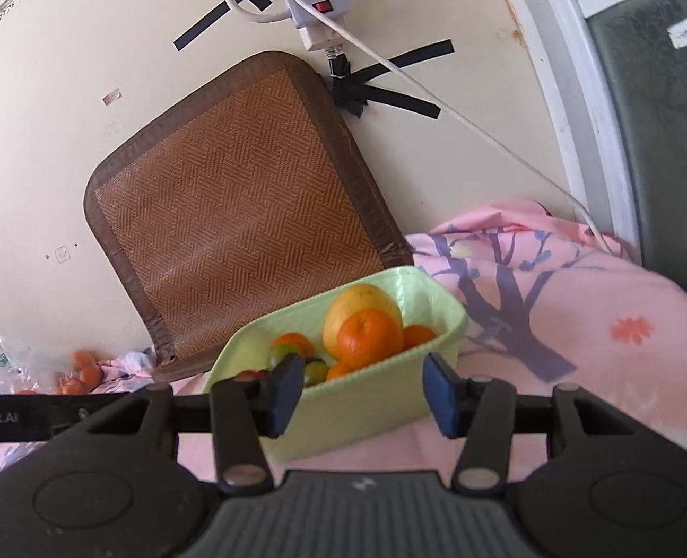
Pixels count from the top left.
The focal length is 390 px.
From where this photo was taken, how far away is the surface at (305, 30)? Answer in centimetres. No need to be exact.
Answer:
about 40 cm
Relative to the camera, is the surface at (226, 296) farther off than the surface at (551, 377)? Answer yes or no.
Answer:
yes
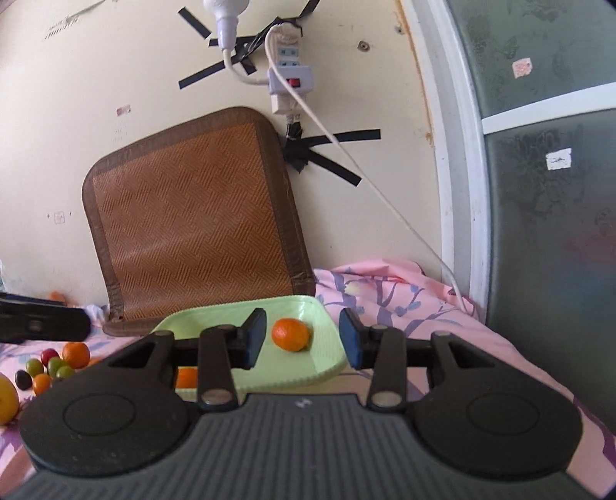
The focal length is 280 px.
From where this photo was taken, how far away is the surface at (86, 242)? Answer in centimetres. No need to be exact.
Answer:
about 46 cm
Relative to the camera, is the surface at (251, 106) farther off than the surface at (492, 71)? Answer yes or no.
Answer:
yes
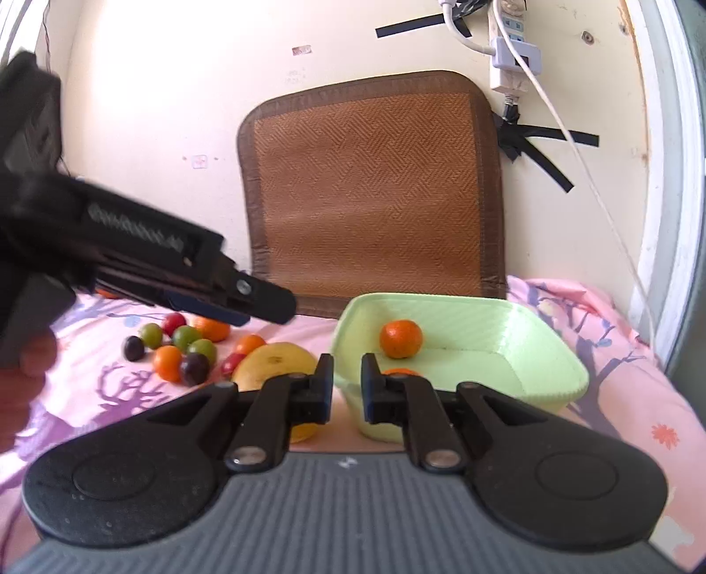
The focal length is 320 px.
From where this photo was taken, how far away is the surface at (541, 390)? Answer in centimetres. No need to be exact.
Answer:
about 21 cm
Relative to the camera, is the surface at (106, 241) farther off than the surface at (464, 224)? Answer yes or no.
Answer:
no
